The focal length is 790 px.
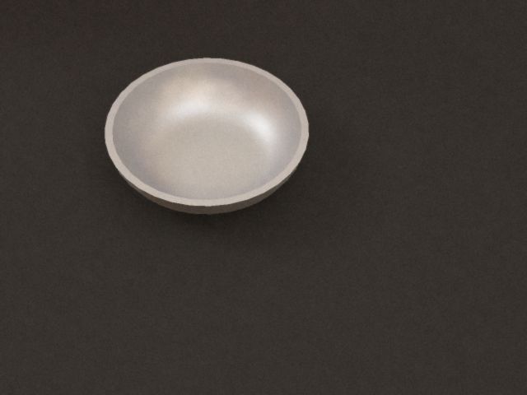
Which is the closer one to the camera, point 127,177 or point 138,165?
point 127,177

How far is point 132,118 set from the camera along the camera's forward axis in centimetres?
33.7

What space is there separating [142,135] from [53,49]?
0.266 feet

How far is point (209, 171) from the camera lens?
0.33 m

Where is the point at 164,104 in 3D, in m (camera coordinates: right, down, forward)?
(-0.044, -0.041, 0.347)

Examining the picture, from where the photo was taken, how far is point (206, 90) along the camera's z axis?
1.155ft

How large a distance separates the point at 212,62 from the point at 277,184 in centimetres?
7.4

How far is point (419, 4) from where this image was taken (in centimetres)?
41.4

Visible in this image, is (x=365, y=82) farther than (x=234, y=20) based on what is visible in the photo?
No

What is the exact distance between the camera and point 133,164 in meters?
0.33

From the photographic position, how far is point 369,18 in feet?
1.33

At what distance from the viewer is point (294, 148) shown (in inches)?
12.81

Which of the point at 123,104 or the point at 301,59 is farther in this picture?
the point at 301,59

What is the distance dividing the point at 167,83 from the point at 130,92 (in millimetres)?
20

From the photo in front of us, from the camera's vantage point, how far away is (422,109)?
36.6 cm

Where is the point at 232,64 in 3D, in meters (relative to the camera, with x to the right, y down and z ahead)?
(-0.014, -0.058, 0.346)

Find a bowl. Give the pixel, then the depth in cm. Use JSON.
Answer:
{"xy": [207, 135], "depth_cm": 34.6}

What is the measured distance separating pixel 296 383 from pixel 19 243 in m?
0.12
